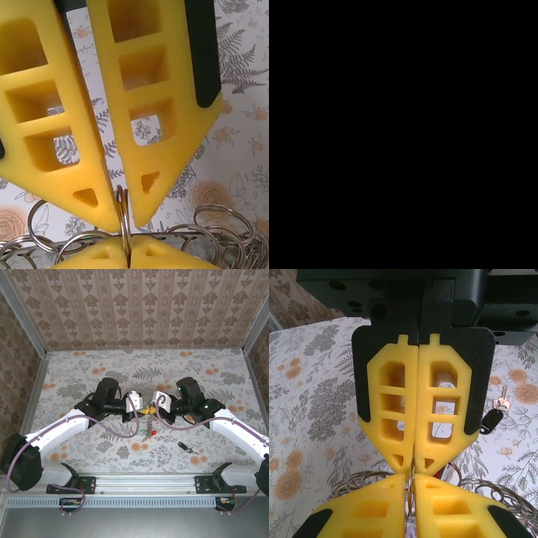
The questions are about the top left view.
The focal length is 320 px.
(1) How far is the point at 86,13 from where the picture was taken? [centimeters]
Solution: 41.7 centimeters
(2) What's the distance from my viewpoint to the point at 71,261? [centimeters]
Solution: 7.6 centimeters
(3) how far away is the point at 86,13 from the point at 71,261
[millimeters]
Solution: 395 millimeters
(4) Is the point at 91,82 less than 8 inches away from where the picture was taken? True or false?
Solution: False
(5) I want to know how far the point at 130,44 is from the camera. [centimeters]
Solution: 7.3 centimeters
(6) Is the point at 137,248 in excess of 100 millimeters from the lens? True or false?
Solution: False
